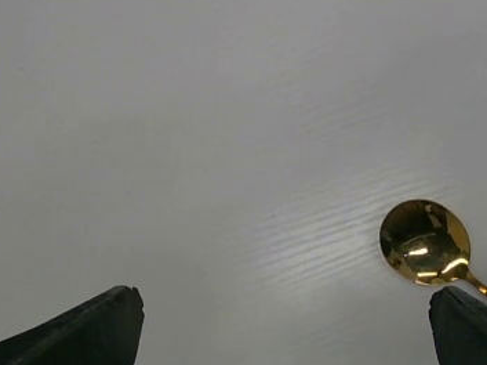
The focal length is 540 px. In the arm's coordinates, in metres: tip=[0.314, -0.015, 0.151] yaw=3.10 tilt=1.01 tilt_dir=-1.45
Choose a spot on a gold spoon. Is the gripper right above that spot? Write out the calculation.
Gold spoon: at (424, 238)
Spot straight below the gripper: (361, 286)
Gap right in the picture ≈ 0.034 m
Gap up in the picture ≈ 0.022 m
Picture right, in the arm's axes = (cos(yaw), sin(yaw)) = (cos(3.10), sin(3.10)) = (-0.999, 0.042)
Picture up, in the arm's axes = (-sin(yaw), cos(yaw)) = (-0.042, -0.999)
Move = gap right × picture right + gap up × picture up = 0.034 × (-0.999, 0.042) + 0.022 × (-0.042, -0.999) = (-0.035, -0.021) m
Goal = tip + move = (0.314, -0.015) + (-0.035, -0.021) = (0.279, -0.036) m
Length of the move = √((-0.035)² + (-0.021)²) = 0.041 m
Lined up (within 0.02 m)? 0.041 ≥ 0.02, so no
